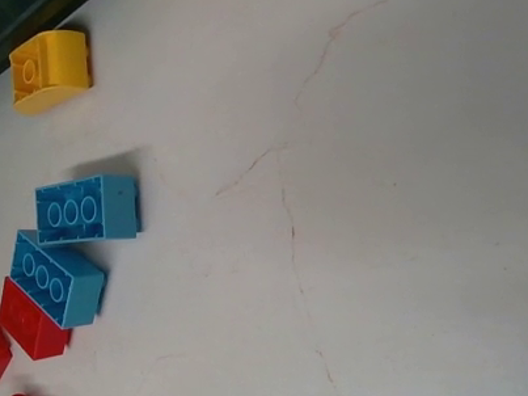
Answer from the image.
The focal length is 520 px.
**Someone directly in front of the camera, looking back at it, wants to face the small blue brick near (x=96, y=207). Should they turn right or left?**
right

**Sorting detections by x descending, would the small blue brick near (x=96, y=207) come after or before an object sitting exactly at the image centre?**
after

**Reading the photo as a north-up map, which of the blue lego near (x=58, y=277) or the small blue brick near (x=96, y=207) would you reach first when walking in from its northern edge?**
the small blue brick

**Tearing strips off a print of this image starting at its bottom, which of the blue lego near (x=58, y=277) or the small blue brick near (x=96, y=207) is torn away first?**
the blue lego

